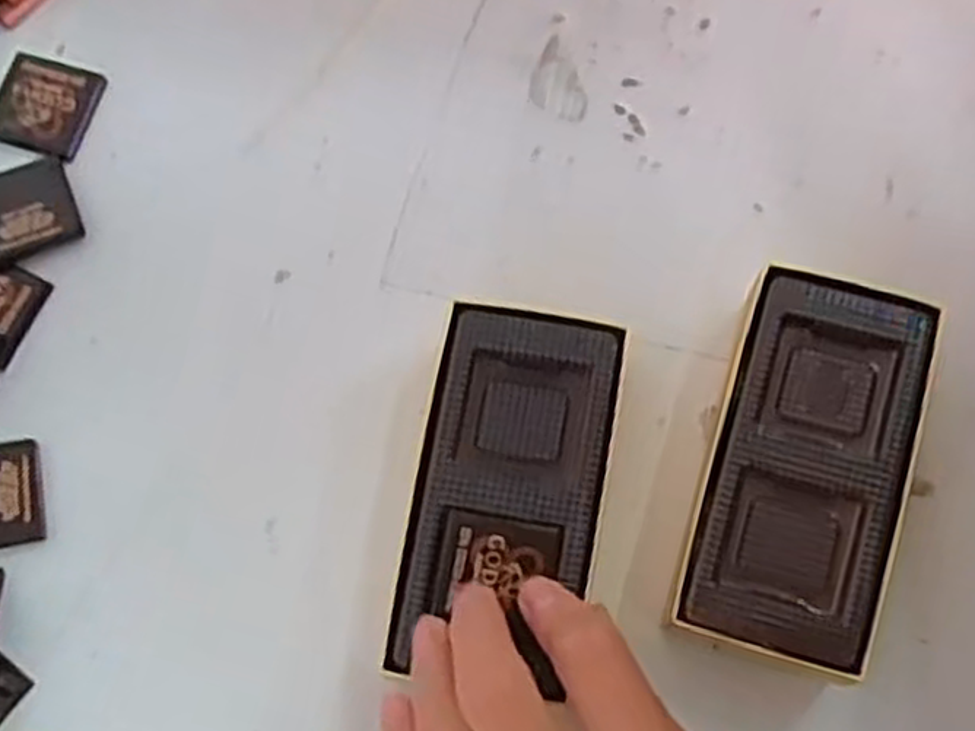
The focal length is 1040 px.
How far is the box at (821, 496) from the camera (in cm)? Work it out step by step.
Opposite edges: (858, 283), (762, 654)
Physical span: about 11.6 cm
Span in pixels = sqrt((858 - 762)^2 + (654 - 283)^2) = 383 px
Depth = focal length * physical span / span in pixels = 1040 * 11.6 / 383 = 31.5 cm
